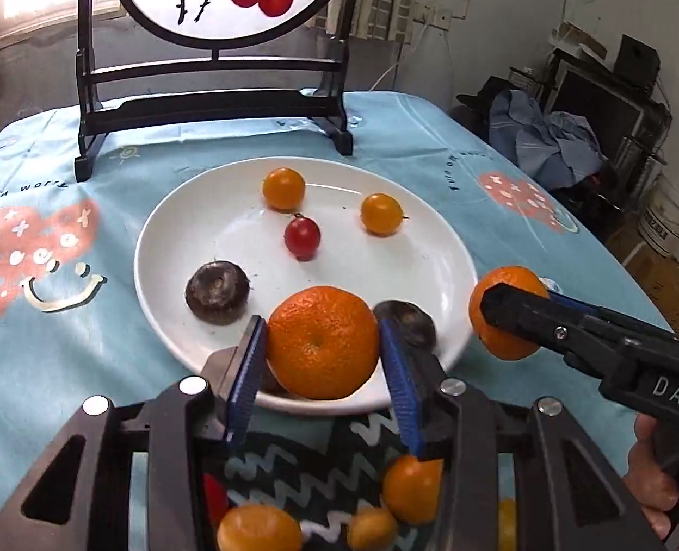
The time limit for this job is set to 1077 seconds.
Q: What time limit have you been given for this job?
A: The time limit is 1077 seconds.
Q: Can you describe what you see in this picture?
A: A gripper holds an orange fruit over a white plate with small tomatoes and dark mushroom-like items on a blue patterned tablecloth, while another hand-held gripper holds a second orange fruit at the right.
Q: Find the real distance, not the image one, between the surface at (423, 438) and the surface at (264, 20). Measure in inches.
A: 16.9
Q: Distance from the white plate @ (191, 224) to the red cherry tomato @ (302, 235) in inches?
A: 3.7
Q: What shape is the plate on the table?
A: The plate is round.
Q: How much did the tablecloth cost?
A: I can't tell from the photo.
